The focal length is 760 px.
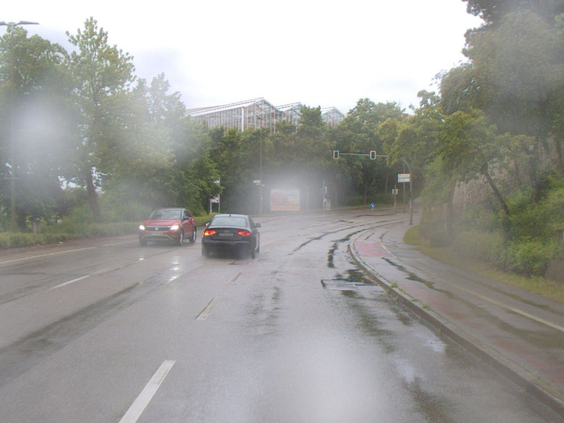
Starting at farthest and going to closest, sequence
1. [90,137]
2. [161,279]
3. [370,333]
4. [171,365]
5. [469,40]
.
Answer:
[90,137], [469,40], [161,279], [370,333], [171,365]

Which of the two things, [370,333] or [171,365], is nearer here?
[171,365]

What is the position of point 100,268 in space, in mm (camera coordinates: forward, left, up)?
(18888, 4497, -1357)

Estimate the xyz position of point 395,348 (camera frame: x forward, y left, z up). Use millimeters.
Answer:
(8665, -1286, -1476)

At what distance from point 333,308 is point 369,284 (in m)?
4.44

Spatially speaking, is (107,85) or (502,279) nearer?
(502,279)

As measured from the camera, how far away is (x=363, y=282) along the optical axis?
56.2 ft

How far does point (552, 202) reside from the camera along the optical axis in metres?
17.9

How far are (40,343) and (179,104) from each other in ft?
144

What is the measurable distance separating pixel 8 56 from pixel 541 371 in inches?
1141

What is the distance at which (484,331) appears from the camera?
9.45 metres

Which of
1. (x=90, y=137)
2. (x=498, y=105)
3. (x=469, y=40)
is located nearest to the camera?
(x=469, y=40)

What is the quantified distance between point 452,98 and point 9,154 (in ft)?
56.2

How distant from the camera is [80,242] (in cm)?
3135

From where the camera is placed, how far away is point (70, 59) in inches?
1398

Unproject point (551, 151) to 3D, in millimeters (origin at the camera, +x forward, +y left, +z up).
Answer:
(34034, -12023, 2563)

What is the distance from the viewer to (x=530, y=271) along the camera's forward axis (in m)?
18.0

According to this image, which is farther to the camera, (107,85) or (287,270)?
(107,85)

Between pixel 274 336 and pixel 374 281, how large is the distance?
788 cm

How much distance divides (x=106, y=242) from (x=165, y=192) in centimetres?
1555

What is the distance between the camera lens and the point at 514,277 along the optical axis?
665 inches

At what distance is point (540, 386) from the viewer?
6736 mm

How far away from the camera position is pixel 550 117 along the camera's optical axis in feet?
95.1
